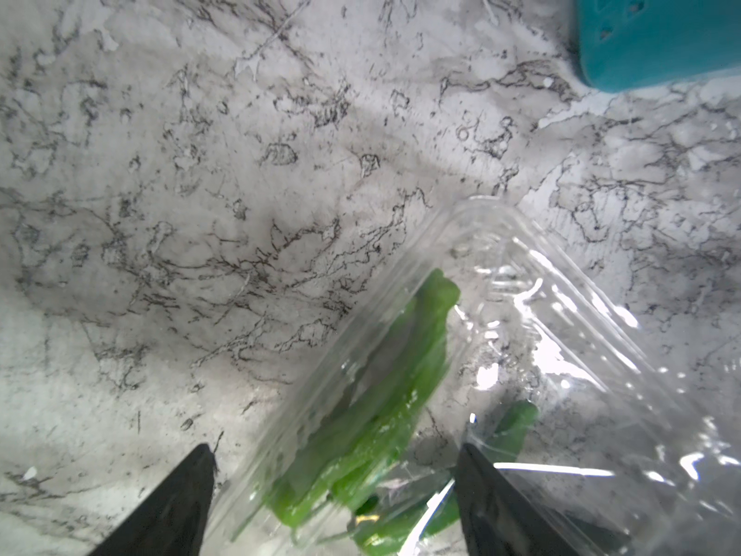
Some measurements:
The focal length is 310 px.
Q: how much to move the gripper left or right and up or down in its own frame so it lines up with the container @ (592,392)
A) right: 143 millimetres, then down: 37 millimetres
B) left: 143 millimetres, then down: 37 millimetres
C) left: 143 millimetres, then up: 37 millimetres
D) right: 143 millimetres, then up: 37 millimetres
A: A) right: 143 millimetres, then down: 37 millimetres
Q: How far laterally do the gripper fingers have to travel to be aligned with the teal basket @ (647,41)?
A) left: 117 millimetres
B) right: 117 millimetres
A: B) right: 117 millimetres
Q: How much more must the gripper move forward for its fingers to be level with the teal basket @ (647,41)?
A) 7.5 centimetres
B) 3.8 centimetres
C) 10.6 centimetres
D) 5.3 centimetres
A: A) 7.5 centimetres
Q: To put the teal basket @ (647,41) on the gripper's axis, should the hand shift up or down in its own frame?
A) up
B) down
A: A) up
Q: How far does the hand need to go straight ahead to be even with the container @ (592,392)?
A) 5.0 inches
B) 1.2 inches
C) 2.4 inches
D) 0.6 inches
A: C) 2.4 inches
